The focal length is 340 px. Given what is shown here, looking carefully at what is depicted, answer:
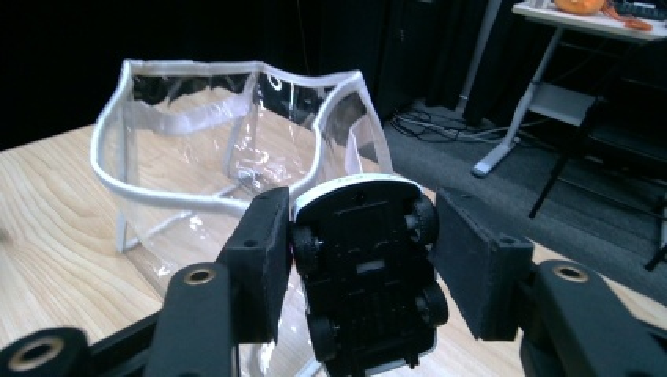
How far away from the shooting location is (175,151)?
51.4cm

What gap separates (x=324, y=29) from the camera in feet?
5.238

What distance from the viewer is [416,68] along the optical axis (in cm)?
199.3

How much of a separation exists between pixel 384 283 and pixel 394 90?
1.895 m

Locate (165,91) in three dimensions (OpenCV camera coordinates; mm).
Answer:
(-149, -88, 305)

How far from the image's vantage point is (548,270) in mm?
65

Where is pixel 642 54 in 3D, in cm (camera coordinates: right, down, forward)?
(96.5, -42.2, 105.6)

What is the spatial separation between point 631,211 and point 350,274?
2001 mm

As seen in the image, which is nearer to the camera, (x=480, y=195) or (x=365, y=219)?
(x=365, y=219)

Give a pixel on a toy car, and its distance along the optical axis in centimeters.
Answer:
(365,266), 9.6 centimeters

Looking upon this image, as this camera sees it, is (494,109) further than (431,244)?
Yes

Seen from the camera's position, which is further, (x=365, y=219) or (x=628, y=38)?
(x=628, y=38)

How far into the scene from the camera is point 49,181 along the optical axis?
0.446 m

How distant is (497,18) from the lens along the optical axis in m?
1.764

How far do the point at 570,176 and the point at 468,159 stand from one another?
51.5cm

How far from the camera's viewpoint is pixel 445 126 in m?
2.051

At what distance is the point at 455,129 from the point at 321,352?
2114 millimetres

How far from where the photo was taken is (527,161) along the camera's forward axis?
5.960 feet
